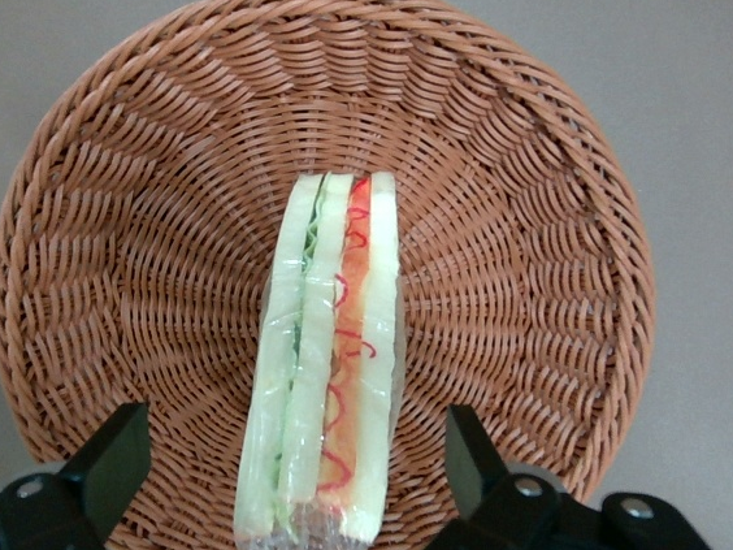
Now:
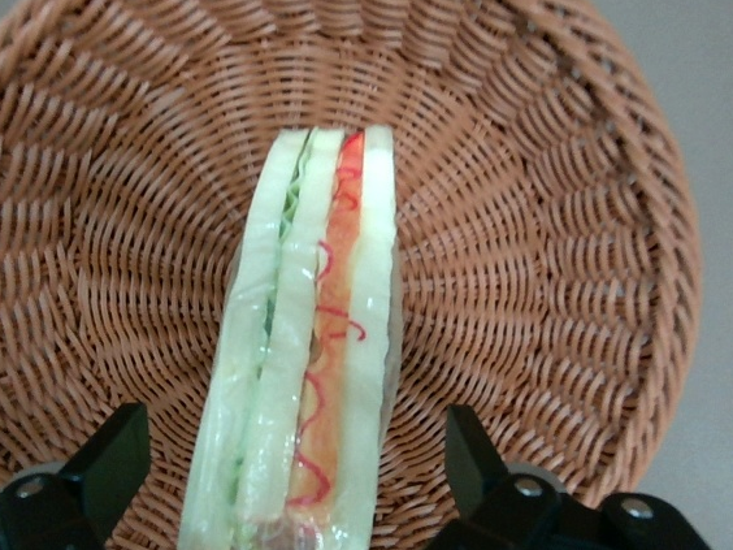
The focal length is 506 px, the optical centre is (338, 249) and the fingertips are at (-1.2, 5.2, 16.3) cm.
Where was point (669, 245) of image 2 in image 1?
[627, 272]
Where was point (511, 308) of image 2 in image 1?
[498, 323]
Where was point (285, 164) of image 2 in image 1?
[304, 206]
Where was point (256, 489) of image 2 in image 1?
[295, 477]
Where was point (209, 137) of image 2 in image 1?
[236, 179]
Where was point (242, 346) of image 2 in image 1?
[277, 364]
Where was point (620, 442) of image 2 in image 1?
[590, 438]
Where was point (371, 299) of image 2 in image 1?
[379, 323]
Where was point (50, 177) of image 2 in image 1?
[99, 215]
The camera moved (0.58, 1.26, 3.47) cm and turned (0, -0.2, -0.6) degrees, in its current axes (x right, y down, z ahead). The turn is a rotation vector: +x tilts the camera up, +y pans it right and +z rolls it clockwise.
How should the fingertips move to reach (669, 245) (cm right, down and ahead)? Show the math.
Same point in image 1: (627, 272)
Lens distortion: small
With the camera's turn undone = (627, 272) rotated by (0, 0.2, 0.6) degrees = (629, 275)
Parallax in x = 629 - 669 = -40 px
Pixels from centre = 629 - 338 = 291 px
Depth = (focal length · move right - pixels from centre · move ahead) / parallax = (506 · 0.58 - 291 · 3.47) / (-40) = (293.48 - 1009.77) / (-40) = -716.29 / (-40) = 17.9 cm
Right of the camera = (x - centre x) · depth / focal length = (669 - 338) · 17.9 / 506 = 11.7 cm
Down from the camera = (y - centre y) · depth / focal length = (245 - 249) · 17.9 / 506 = -0.1 cm
Offset = (right, down, depth) - fingertips = (11.7, -0.1, 17.9) - (-1.2, 5.2, 16.3) = (12.9, -5.3, 1.6) cm
Would closing now pinch that exact spot? no
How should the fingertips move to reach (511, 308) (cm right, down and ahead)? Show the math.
Same point in image 1: (498, 323)
Lens distortion: small
With the camera's turn undone = (498, 323) rotated by (0, 0.2, 0.6) degrees = (499, 325)
Parallax in y = 325 - 308 = 17 px
Pixels from centre = 325 - 249 = 76 px
Depth = (focal length · move down - pixels from centre · move ahead) / parallax = (506 · 1.26 - 76 · 3.47) / 17 = (637.56 - 263.72) / 17 = 373.84 / 17 = 22.0 cm
Right of the camera = (x - centre x) · depth / focal length = (511 - 338) · 22.0 / 506 = 7.5 cm
Down from the camera = (y - centre y) · depth / focal length = (308 - 249) · 22.0 / 506 = 2.6 cm
Offset = (right, down, depth) - fingertips = (7.5, 2.6, 22.0) - (-1.2, 5.2, 16.3) = (8.7, -2.6, 5.7) cm
Would closing now pinch that exact spot? no
